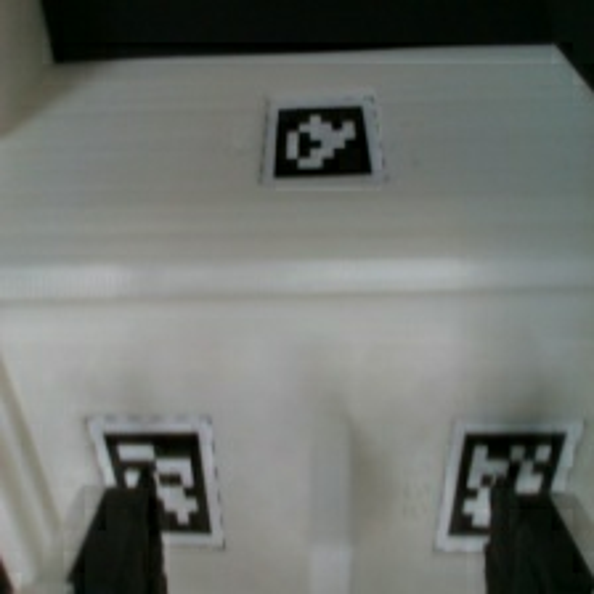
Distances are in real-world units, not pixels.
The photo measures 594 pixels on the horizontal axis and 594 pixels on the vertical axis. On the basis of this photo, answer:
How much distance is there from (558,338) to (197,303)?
64 millimetres

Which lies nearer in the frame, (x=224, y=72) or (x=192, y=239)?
(x=192, y=239)

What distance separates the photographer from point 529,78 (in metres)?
0.103

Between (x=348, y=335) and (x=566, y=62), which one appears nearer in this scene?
(x=348, y=335)

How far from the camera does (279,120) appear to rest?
0.313ft

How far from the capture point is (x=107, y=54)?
0.375 feet

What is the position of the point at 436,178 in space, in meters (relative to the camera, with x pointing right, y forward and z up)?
(0.026, 0.082, 0.012)

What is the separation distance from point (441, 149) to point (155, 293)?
0.192 ft

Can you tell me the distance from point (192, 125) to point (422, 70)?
0.189 feet

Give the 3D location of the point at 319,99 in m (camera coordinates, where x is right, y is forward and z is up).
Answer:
(0.004, 0.100, 0.026)

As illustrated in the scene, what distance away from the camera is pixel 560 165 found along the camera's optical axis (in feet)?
0.271

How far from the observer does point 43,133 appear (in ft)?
0.312

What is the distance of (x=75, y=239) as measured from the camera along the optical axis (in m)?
0.075

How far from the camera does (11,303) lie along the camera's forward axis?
2.92 inches

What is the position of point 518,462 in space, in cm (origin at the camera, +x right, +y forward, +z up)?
(4.3, 8.4, -1.9)

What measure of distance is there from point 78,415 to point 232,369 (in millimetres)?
32

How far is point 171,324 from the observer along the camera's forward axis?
0.075 m

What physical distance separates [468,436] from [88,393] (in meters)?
0.074

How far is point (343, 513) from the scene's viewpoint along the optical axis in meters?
0.074

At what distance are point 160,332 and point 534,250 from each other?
65mm

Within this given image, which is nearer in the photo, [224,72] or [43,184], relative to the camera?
[43,184]
